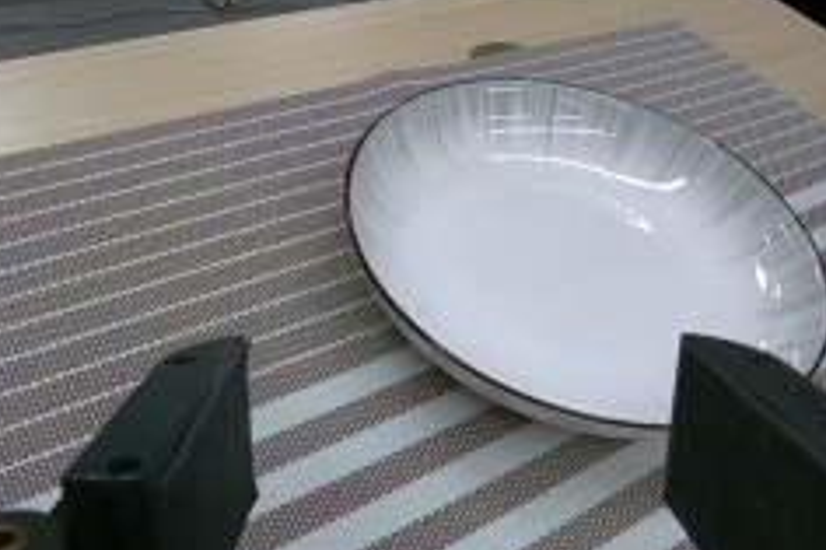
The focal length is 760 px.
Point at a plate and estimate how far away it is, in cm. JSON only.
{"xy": [575, 243], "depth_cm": 31.4}
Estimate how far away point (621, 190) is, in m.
0.335
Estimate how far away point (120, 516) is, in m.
0.069
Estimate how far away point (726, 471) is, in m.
0.089
